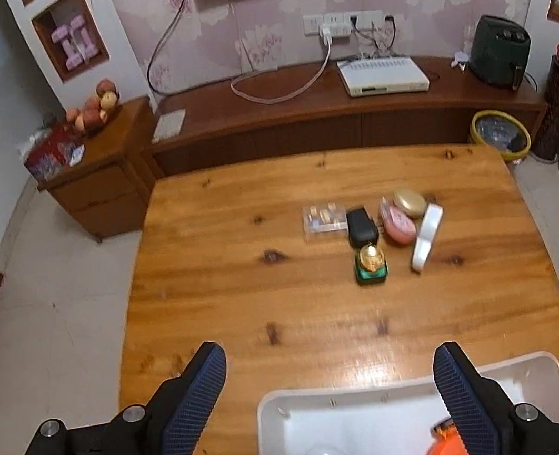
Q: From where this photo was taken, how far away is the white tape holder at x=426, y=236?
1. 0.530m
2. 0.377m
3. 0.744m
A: 2
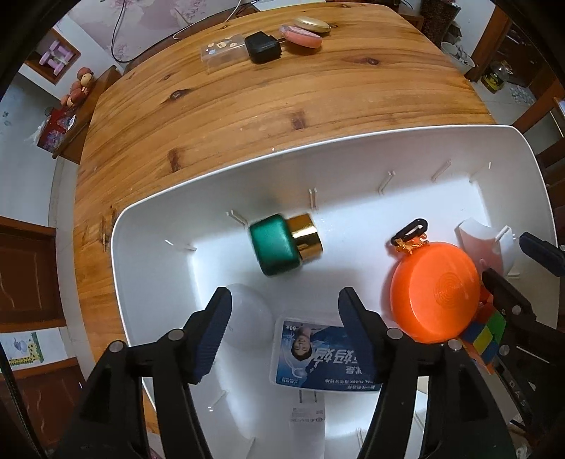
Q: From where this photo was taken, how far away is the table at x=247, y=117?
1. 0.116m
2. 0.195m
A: 2
